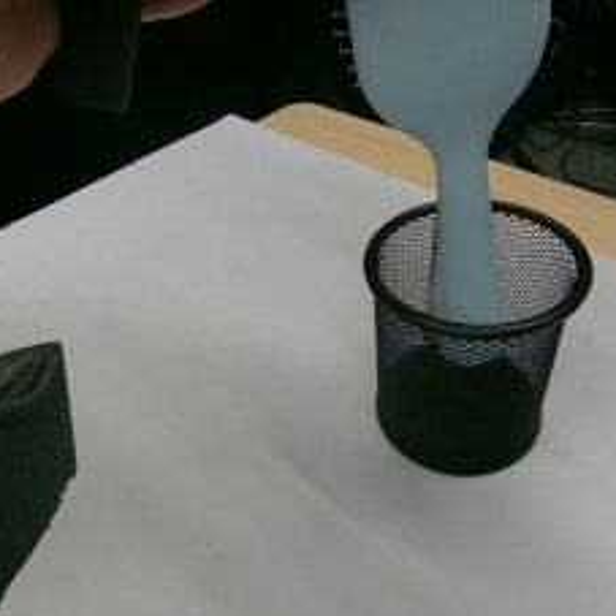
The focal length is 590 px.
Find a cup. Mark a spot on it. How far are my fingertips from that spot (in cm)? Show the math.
Where the fingertips would meet: pixel (349, 359), depth: about 11.2 cm
Cup: pixel (462, 373), depth: about 23.4 cm
Forward = object depth - fingertip depth = 23.4 - 11.2 = 12.2 cm
Right of the fingertips: about 5.5 cm
Down from the fingertips: about 1.3 cm
Distance = sqrt(forward^2 + right^2 + down^2) = sqrt(12.2^2 + 5.5^2 + 1.3^2) = 13.4 cm
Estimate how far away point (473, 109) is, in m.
0.208
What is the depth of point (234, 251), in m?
0.428
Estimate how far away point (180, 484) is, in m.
0.292
